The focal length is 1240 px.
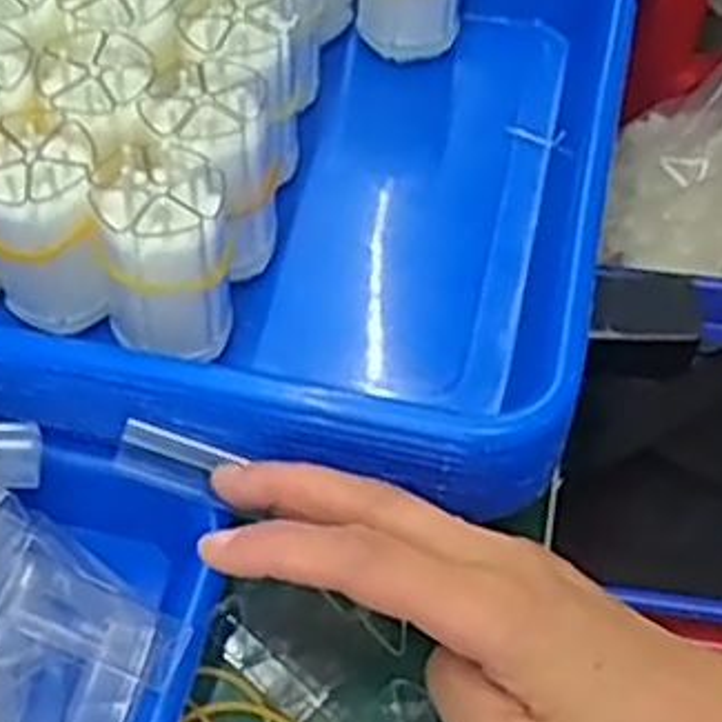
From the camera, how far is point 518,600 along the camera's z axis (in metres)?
0.331

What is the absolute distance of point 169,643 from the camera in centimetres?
35.7

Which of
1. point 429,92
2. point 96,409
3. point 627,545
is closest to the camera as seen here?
point 96,409

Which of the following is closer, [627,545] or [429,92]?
[429,92]

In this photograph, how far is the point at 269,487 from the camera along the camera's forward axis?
1.181 feet

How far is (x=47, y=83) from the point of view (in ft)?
1.332

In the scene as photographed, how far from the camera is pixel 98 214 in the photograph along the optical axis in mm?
371

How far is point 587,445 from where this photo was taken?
0.754 metres

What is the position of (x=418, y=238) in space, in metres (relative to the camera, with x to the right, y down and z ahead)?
(0.020, -0.043, 0.467)

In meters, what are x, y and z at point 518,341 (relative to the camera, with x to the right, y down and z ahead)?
(0.051, -0.005, 0.417)

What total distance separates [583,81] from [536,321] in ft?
0.391

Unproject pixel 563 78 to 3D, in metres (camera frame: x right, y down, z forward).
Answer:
(0.075, -0.104, 0.502)

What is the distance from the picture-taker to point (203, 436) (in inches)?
15.31

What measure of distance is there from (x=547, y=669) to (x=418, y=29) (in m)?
0.268

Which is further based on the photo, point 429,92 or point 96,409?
point 429,92

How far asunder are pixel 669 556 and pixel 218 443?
1.304ft

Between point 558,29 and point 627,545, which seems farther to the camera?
point 627,545

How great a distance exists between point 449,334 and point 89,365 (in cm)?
12.4

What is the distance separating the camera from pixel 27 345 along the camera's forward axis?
37.9 centimetres

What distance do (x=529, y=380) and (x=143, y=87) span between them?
153mm

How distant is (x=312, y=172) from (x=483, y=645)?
21.5 centimetres

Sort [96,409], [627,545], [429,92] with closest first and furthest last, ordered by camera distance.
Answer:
[96,409], [429,92], [627,545]

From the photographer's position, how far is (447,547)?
0.346 meters
